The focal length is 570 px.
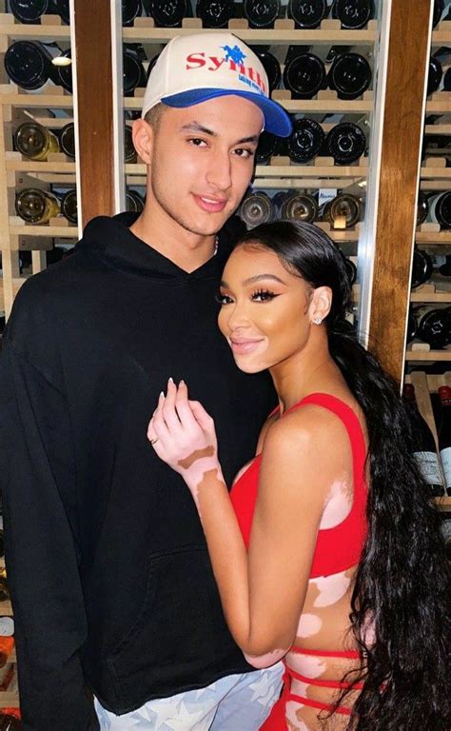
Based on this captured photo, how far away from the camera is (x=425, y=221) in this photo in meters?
1.70

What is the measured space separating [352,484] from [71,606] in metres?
0.50

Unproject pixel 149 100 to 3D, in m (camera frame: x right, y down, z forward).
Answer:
(-0.13, -0.46, 1.00)

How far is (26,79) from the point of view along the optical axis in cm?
151

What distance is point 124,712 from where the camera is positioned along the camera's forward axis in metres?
0.96

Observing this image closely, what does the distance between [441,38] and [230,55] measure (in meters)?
0.80

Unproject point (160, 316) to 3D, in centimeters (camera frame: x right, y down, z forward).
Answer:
(-11, -8, 98)

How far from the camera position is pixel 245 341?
3.00 feet

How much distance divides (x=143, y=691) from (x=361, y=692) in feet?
1.19

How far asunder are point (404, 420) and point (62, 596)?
643mm

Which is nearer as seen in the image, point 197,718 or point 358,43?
point 197,718

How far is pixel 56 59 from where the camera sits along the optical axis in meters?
1.50

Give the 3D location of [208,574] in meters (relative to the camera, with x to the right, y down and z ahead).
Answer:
(-0.03, 0.37, 1.03)

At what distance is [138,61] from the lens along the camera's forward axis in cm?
151

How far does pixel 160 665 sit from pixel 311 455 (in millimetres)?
494

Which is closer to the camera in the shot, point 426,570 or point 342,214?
point 426,570

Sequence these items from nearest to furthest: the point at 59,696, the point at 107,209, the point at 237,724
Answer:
the point at 59,696, the point at 237,724, the point at 107,209

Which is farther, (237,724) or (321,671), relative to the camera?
(237,724)

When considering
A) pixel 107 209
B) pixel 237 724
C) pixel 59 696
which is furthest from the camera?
pixel 107 209

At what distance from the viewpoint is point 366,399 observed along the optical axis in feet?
3.03

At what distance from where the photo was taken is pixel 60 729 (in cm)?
95

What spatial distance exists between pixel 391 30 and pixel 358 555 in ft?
3.85

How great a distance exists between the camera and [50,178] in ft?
5.61
